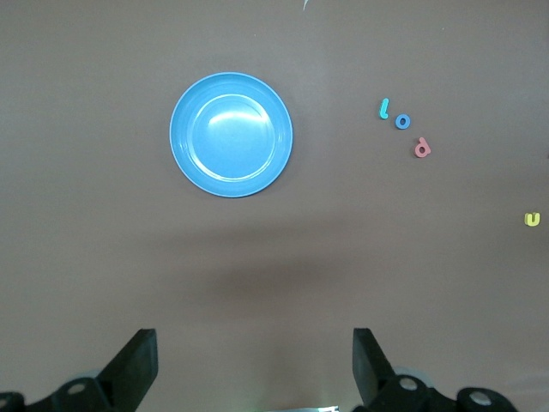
1. How far does the camera sit from the blue plate seen at (x=232, y=135) (centimetres)? No need to be exact. Spell it out.
Fifty-five centimetres.
2. So is point (x=364, y=219) further from the camera than 30 centimetres, would you say? Reply YES or NO.
YES.
3. What depth does the camera see point (x=267, y=54) at (centimetres)? No need to be exact. Spell it out.
Fifty-four centimetres.
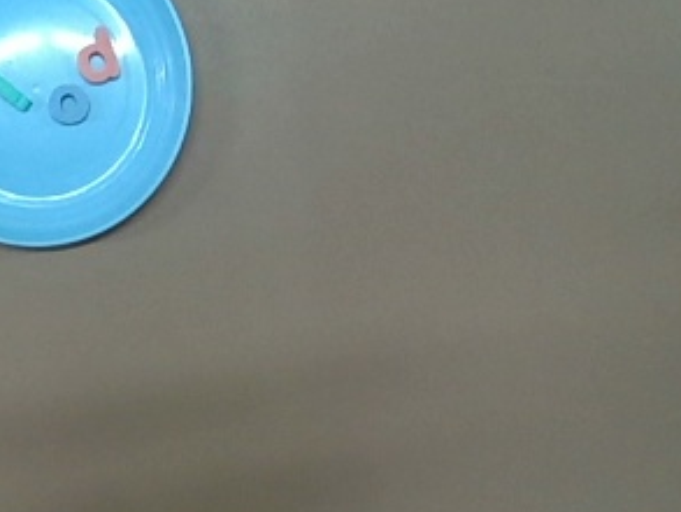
4. How far does the camera sit from point (x=579, y=68) (centimetres)? No need to be exact. Spell it out.
Sixty-five centimetres.
5. So is point (x=412, y=101) further from the camera than 30 centimetres, would you say? Reply YES or NO.
YES.
6. What depth does the camera see point (x=156, y=47) at (centimetres)? No need to be exact. Spell it out.
Fifty-seven centimetres.
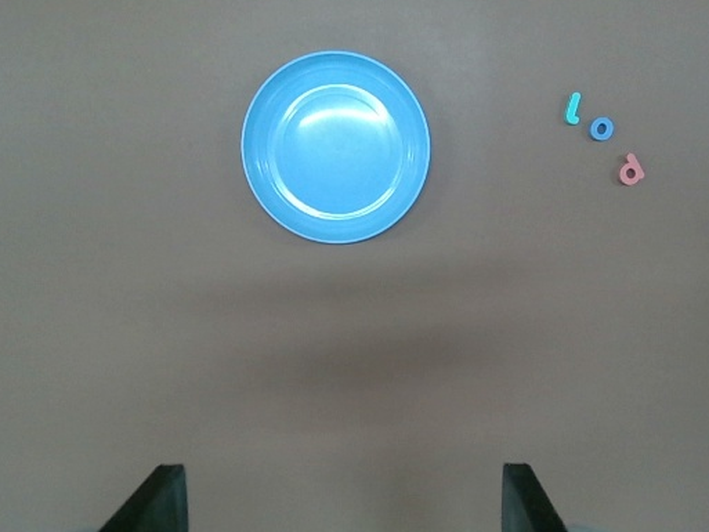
7. How far does the camera sit from the blue plate seen at (x=335, y=147) (centimetres)? No need to be exact. Spell it out.
Fifty-eight centimetres.
8. So is point (x=523, y=118) further from the camera than 70 centimetres, would you say? Reply YES or NO.
NO.
9. What depth does the camera see point (x=3, y=279) at (centimetres)? No need to be exact. Spell it out.
Sixty-three centimetres.
